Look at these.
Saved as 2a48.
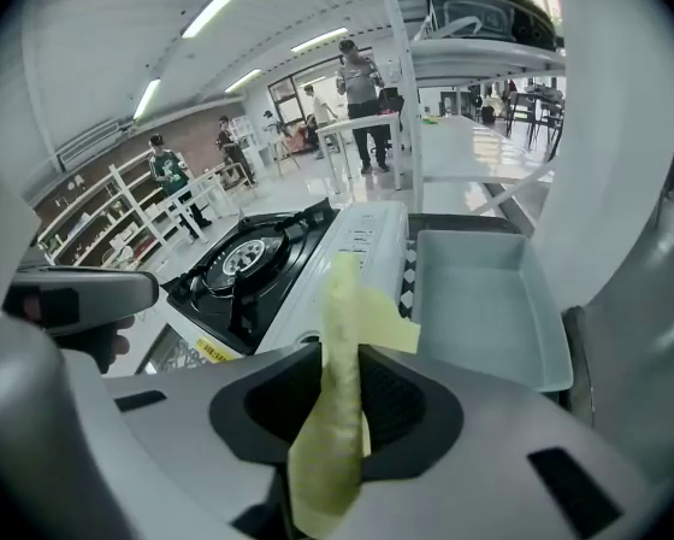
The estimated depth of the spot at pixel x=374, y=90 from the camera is 1564 mm.
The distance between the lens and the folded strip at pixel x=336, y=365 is 105 mm.
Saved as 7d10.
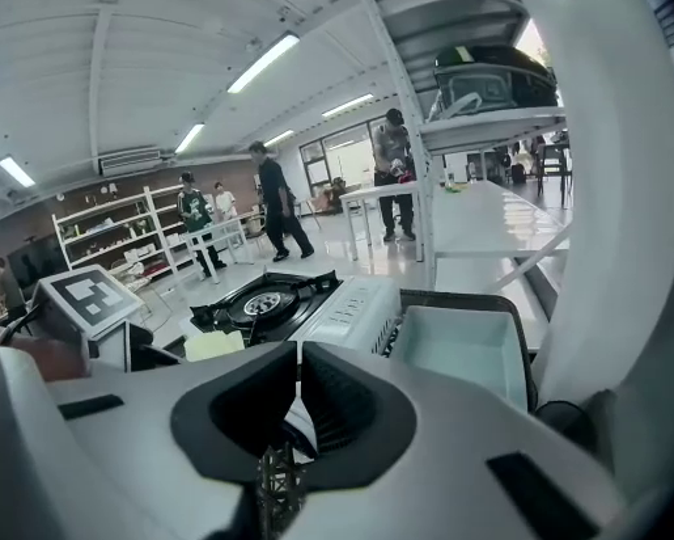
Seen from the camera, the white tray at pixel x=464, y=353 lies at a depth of 267 mm.
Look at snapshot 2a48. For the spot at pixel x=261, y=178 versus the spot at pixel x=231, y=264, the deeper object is the spot at pixel x=261, y=178.
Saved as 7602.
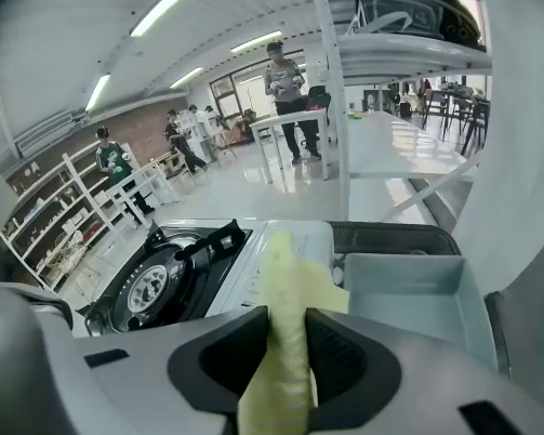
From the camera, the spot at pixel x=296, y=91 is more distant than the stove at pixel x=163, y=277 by 1717 mm.
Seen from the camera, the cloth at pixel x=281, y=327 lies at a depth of 94 mm.
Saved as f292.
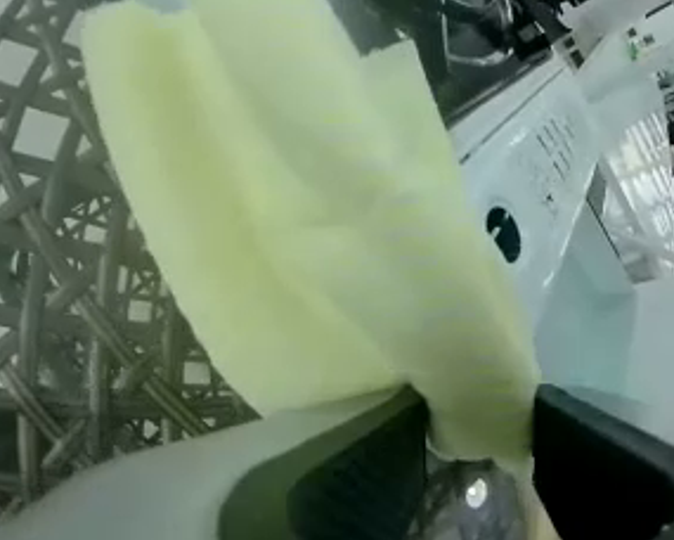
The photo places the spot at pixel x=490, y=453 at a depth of 93 mm.
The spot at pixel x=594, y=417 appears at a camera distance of 63 mm.
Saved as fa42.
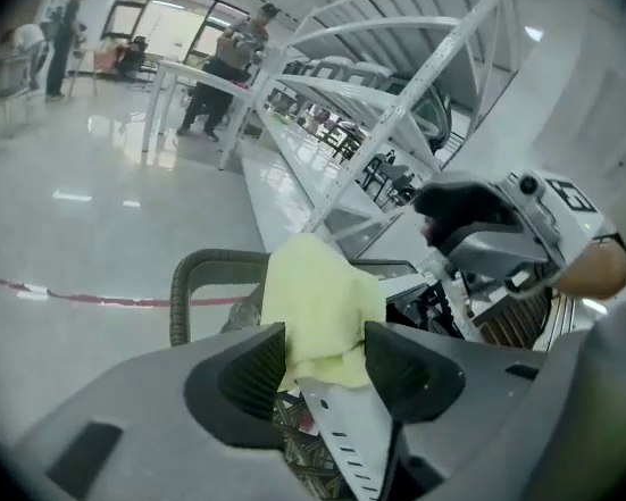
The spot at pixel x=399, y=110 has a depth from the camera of 373 mm.
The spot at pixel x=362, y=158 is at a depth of 480 mm.
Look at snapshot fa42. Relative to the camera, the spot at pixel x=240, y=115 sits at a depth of 1176 mm.
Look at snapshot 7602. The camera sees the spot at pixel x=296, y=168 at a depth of 2345 mm.
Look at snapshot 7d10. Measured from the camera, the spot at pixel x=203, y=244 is 2338 mm away.
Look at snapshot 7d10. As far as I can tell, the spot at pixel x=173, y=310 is 1938 mm from the camera.
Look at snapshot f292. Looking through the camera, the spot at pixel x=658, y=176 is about 799 mm away.
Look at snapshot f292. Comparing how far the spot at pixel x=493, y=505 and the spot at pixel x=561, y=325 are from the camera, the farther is the spot at pixel x=561, y=325.
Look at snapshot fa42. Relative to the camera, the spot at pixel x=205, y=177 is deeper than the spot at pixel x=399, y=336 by 1198 mm.
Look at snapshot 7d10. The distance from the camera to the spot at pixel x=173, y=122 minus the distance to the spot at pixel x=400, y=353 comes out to 1927 mm.
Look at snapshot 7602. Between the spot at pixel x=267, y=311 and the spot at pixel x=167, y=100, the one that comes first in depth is the spot at pixel x=267, y=311.
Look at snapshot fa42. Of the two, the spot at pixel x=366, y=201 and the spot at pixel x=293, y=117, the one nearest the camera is the spot at pixel x=366, y=201.
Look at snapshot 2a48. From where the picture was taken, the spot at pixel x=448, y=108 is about 1339 mm away.
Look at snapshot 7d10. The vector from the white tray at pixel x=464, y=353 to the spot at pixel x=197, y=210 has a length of 3327 mm.
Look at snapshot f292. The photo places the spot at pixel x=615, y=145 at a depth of 615 mm.
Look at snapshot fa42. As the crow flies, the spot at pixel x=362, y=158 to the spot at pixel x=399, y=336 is 540 mm.
